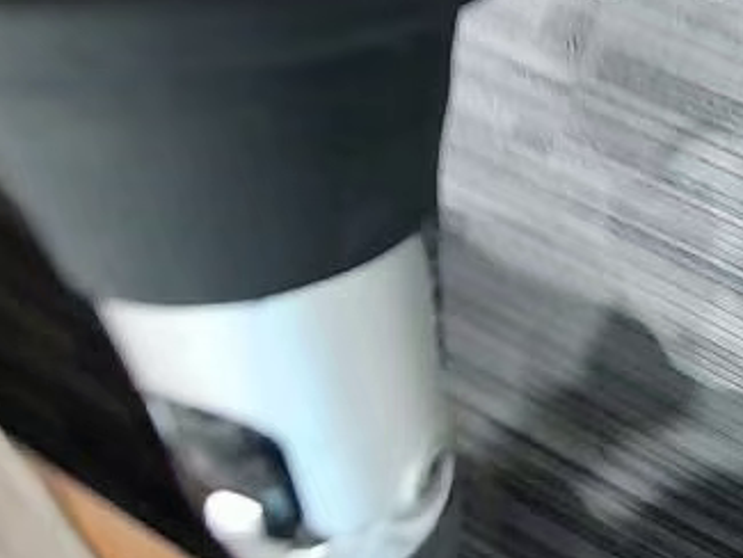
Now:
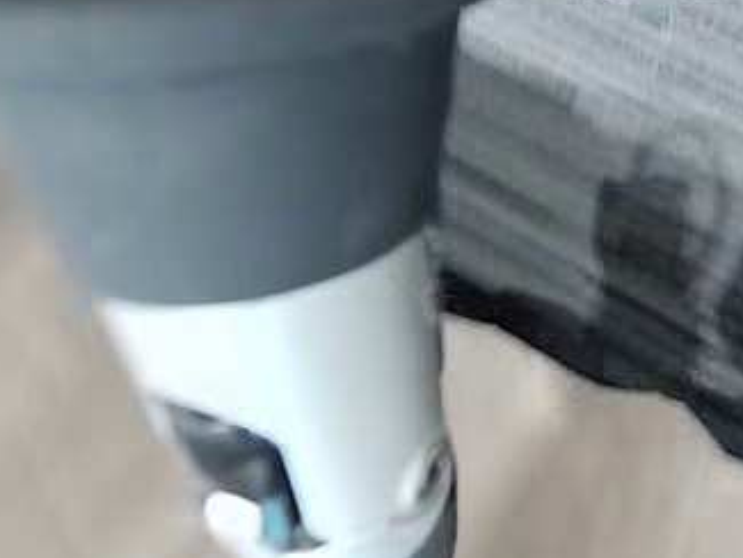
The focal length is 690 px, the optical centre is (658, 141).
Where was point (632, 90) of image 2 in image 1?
[530, 225]
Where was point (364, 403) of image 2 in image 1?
on the gripper
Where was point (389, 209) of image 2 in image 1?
on the gripper
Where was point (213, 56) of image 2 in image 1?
on the gripper
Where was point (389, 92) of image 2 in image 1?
on the gripper
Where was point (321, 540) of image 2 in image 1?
on the gripper
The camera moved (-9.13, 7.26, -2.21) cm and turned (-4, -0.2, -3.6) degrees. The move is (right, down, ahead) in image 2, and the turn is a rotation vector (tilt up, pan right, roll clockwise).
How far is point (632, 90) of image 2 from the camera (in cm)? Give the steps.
Same point in image 1: (530, 225)
Lens distortion: small
With the camera's turn undone = (530, 225) rotated by (4, 0.2, 3.6) degrees = (530, 168)
Shift in x = 530 - 632 = -102 px
Pixels from centre = 530 - 658 = -128 px
Depth = (focal length * move right - pixels from centre * move ahead) / shift = (690 * (-9.13) - (-128) * (-2.21)) / (-102) = (-6299.7 - 282.88) / (-102) = -6582.58 / (-102) = 64.5 cm
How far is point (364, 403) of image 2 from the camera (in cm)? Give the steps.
Same point in image 1: it moves with the camera, so can't triangulate
Depth: about 6.5 cm
